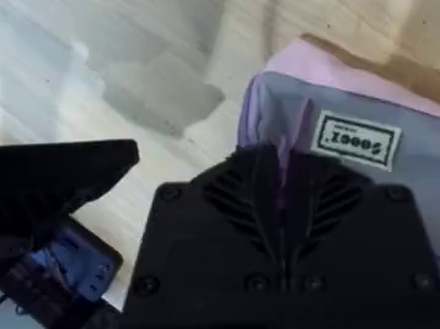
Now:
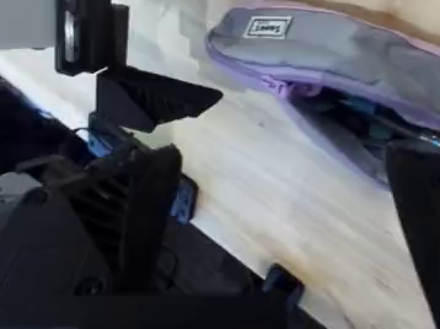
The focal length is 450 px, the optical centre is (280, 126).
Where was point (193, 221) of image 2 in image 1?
[105, 295]
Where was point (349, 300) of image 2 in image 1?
out of view
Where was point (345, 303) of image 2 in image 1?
out of view
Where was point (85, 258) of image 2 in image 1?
on the gripper
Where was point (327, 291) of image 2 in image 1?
out of view
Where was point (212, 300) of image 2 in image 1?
on the gripper
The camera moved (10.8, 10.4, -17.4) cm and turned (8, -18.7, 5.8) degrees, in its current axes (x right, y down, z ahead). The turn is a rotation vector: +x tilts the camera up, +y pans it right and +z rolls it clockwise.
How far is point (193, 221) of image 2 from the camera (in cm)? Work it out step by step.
Same point in image 1: (105, 295)
Lens distortion: small
Without the rotation = (105, 295) rotated by (-8, 18.7, -5.8) degrees = (275, 367)
Parallax in y = 367 − 221 = 146 px
Pixels from centre = 367 − 126 = 241 px
Depth = (focal length × move down − pixels from centre × move ahead) ÷ parallax = (450 × 10.4 − 241 × (-17.4)) ÷ 146 = (4680 − (-4193.4)) ÷ 146 = 8873.4 ÷ 146 = 60.8 cm
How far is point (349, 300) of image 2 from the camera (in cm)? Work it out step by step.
Same point in image 1: out of view, so can't triangulate
Depth ≈ 48.6 cm
